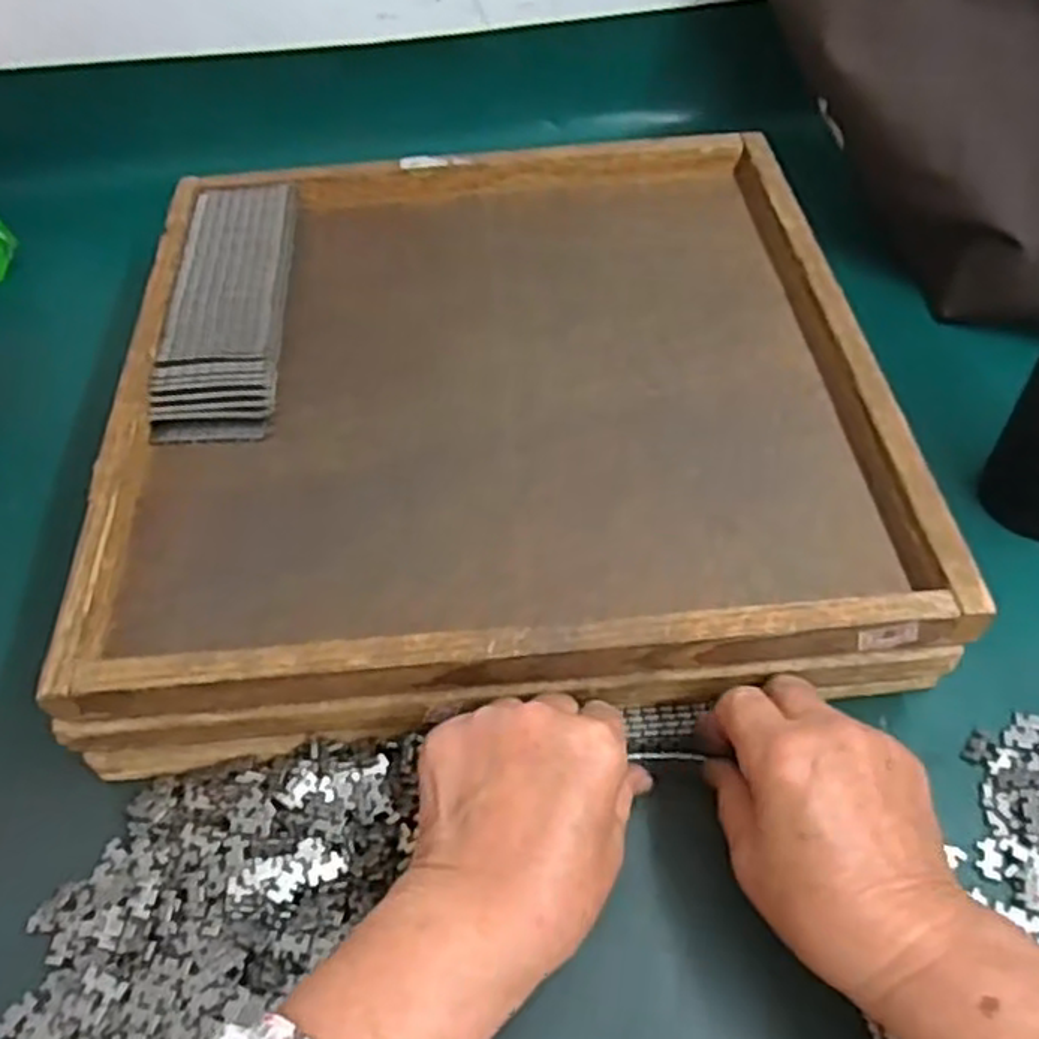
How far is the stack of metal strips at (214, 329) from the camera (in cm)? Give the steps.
Opposite edges: (237, 187), (206, 441)
Actual span ≈ 15.3 cm
Span in the image = √((237 - 206)² + (441 - 187)²) = 256 px
Focal length ≈ 930 px
Distance = focal length · actual span / span in the image = 930 · 15.3 / 256 = 55.6 cm
